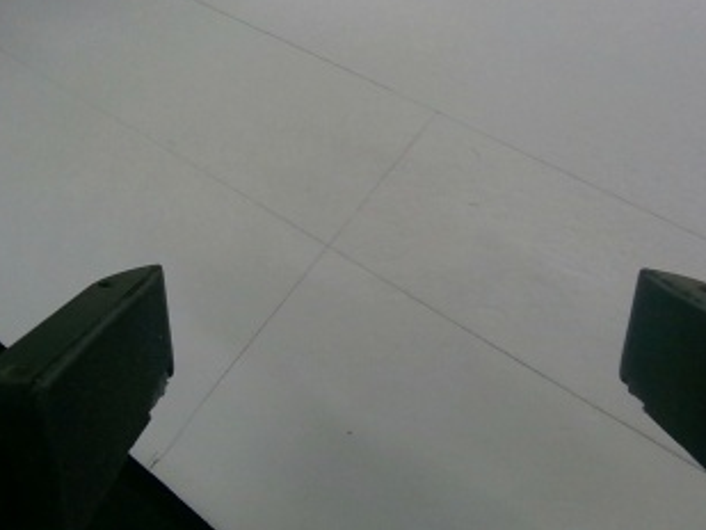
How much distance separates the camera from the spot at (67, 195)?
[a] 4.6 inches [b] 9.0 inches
b
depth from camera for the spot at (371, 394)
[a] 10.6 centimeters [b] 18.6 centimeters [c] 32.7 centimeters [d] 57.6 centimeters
b
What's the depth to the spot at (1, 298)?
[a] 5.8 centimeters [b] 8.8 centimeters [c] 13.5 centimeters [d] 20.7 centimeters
d
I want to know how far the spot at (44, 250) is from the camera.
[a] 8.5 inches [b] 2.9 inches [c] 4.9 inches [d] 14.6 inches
a
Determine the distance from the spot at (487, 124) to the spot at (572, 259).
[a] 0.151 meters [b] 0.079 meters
b
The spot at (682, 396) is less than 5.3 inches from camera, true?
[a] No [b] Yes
b
